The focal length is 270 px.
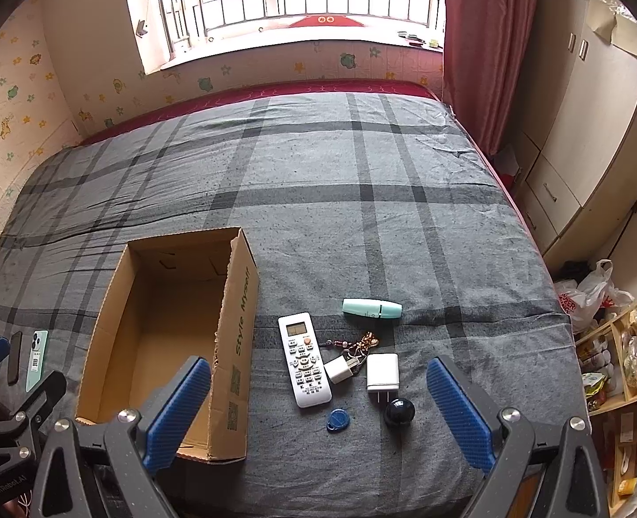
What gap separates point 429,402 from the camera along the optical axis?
0.31 m

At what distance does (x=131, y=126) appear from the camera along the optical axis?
1.05 meters

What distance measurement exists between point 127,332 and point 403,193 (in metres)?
0.59

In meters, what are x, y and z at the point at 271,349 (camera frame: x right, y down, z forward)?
(-0.069, 0.129, 0.373)

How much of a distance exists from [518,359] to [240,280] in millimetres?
436

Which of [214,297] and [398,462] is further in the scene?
[214,297]

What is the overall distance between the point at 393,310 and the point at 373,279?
0.227ft

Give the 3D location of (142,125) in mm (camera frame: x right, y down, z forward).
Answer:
(-866, -679, 1022)

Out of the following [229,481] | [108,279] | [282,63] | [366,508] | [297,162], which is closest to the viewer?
[366,508]

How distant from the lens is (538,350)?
0.32 m

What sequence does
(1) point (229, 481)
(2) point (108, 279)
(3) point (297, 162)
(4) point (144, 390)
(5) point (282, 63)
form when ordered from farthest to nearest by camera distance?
(5) point (282, 63) → (3) point (297, 162) → (2) point (108, 279) → (4) point (144, 390) → (1) point (229, 481)

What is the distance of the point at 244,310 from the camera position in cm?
35.0

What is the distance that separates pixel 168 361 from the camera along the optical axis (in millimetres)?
362

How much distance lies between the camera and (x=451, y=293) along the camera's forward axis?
0.40 meters

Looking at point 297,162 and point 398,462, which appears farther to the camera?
point 297,162

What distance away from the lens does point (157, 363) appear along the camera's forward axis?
360 millimetres

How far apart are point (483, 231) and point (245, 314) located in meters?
0.47

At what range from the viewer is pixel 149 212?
0.58m

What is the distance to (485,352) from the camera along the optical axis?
0.34 m

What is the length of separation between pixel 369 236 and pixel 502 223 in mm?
303

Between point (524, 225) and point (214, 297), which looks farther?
point (524, 225)

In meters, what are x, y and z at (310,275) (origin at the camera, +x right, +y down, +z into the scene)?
(-0.013, 0.027, 0.446)

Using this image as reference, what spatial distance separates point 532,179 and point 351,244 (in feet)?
3.84
